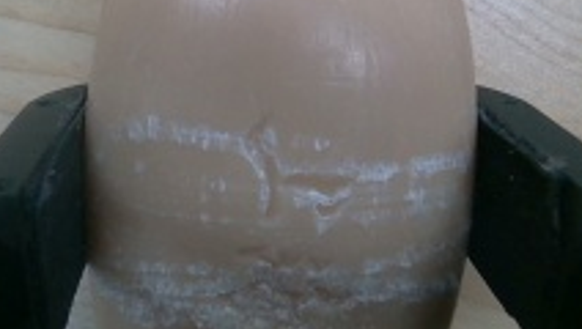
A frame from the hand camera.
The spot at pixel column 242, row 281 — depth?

approximately 2.9 inches

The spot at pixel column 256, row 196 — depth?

approximately 2.8 inches

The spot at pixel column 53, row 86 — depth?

approximately 4.3 inches

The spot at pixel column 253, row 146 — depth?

approximately 2.8 inches

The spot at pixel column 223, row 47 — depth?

approximately 2.8 inches

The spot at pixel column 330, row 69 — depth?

approximately 2.8 inches

